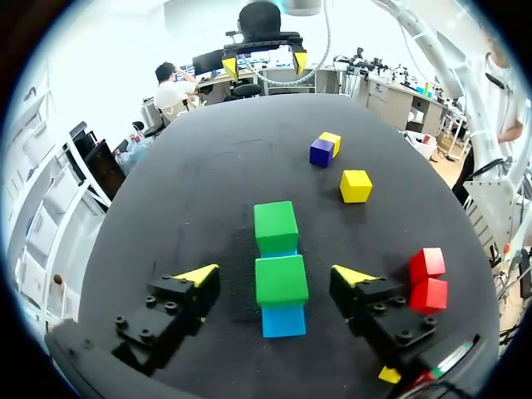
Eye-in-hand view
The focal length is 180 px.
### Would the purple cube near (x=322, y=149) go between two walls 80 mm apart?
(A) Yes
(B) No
(A) Yes

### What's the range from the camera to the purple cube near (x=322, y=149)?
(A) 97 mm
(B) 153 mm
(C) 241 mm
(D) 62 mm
(C) 241 mm

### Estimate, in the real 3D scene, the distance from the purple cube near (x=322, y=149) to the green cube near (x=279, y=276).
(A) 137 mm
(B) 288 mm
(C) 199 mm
(C) 199 mm

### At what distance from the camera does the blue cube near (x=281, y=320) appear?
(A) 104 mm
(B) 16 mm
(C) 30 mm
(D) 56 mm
(A) 104 mm

